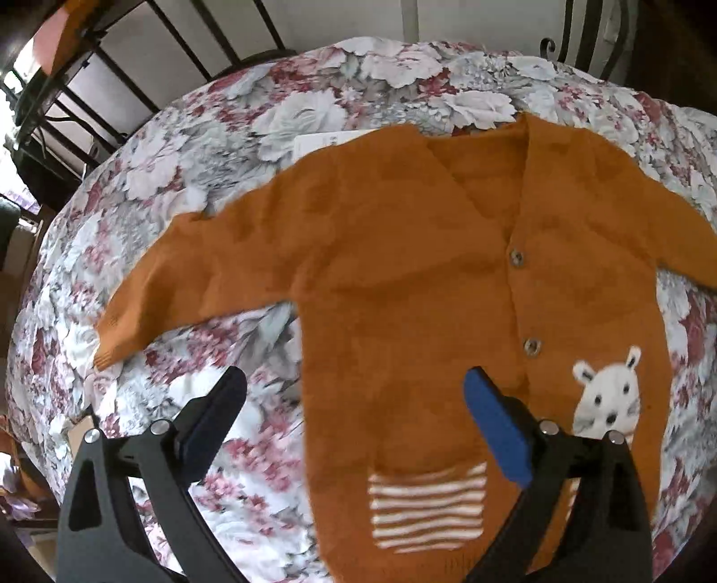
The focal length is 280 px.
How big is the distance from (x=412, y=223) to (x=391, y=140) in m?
0.10

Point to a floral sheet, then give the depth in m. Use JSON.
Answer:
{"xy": [278, 121], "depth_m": 0.288}

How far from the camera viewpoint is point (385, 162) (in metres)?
0.24

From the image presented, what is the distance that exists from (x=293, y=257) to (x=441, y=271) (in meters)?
0.12

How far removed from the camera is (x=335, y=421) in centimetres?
19.9

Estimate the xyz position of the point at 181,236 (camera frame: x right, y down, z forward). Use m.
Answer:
(-0.196, -0.065, 0.265)

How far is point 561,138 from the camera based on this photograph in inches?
8.02

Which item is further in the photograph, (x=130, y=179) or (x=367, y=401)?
(x=130, y=179)

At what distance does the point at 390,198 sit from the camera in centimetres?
23.5

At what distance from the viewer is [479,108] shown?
248mm

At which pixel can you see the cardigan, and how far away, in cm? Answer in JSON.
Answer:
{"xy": [403, 278], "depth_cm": 21.4}

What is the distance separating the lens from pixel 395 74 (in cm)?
27.3

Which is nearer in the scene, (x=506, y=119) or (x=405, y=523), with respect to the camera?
(x=405, y=523)

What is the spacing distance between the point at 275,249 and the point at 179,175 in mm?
200

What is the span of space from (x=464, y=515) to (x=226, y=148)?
0.45 metres

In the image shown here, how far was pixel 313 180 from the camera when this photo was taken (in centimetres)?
24.8

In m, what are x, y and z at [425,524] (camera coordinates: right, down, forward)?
(0.053, 0.178, 0.157)

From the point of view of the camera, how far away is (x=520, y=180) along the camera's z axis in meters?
0.22

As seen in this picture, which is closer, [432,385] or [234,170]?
[432,385]
